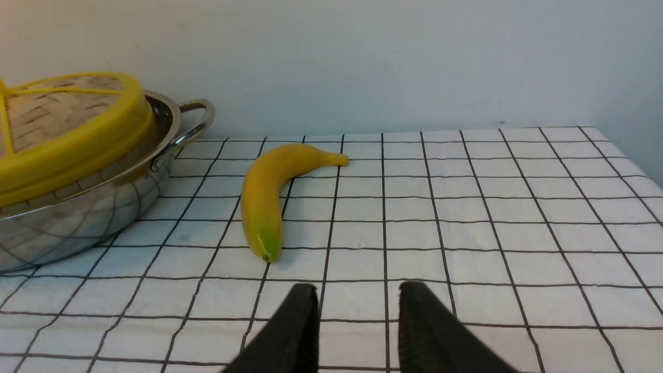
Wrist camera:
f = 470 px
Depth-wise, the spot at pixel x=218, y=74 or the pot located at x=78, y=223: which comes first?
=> pot located at x=78, y=223
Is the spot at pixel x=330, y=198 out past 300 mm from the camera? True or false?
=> true
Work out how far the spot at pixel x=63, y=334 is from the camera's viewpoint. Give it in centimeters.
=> 33.9
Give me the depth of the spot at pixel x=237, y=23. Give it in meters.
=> 0.513
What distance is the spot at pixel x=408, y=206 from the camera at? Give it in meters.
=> 0.447
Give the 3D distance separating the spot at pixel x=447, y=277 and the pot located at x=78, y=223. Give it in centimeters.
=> 29.3
